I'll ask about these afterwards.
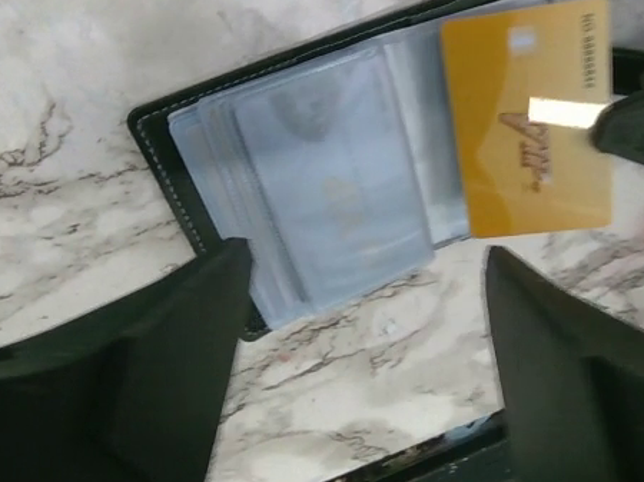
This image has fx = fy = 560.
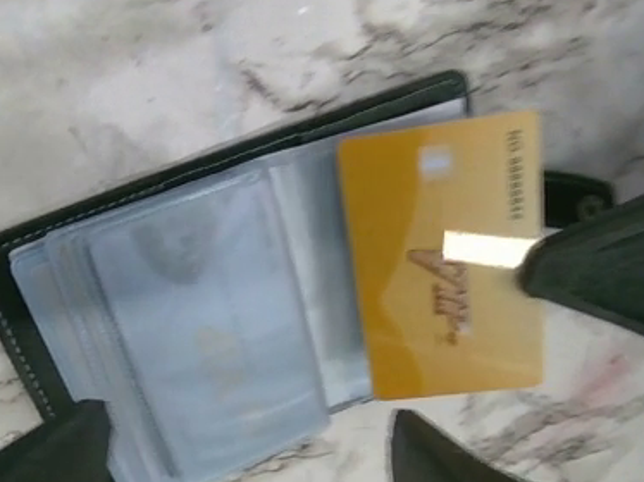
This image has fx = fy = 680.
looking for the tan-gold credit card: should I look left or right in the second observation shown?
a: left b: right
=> b
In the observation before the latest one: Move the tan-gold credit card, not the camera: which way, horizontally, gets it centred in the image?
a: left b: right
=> a
